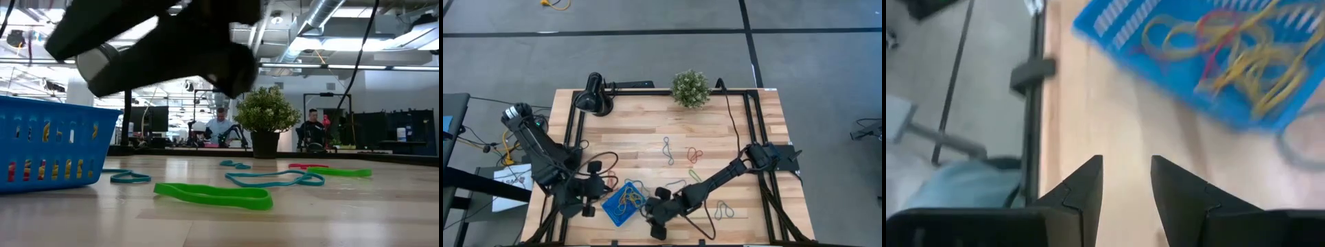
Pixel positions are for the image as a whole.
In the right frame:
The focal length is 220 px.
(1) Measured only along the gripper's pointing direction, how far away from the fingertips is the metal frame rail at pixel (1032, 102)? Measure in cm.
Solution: Around 13.4 cm forward.
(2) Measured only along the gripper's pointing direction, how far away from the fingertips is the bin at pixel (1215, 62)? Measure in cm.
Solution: Around 8.6 cm forward.
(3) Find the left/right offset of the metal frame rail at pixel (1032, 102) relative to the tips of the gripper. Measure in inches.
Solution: Should be 3.5 in to the left.
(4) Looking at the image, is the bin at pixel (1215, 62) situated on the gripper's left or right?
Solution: The bin at pixel (1215, 62)? right.
